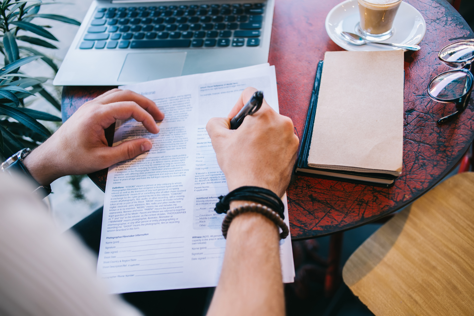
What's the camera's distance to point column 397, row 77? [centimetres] Close to 39.1 cm.
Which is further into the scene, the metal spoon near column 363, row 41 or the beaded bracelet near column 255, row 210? Probably the metal spoon.
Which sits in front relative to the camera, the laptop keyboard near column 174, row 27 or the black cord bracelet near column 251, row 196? Looks like the black cord bracelet.
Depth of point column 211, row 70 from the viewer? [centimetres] Roughly 48.2 cm from the viewpoint.
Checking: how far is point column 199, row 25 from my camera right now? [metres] Roughly 0.528 m from the viewpoint.
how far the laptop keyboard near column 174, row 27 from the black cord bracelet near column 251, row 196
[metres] Best guess: 0.350 m.
